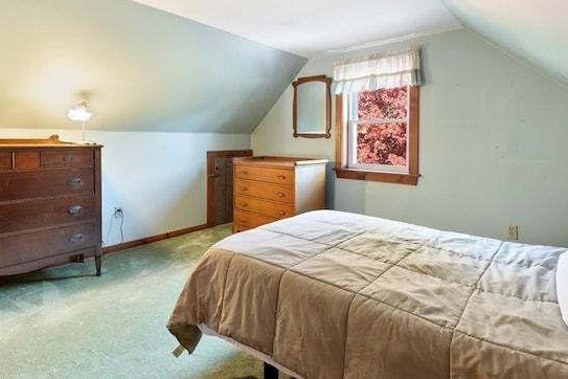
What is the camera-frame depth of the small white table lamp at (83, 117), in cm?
271.7
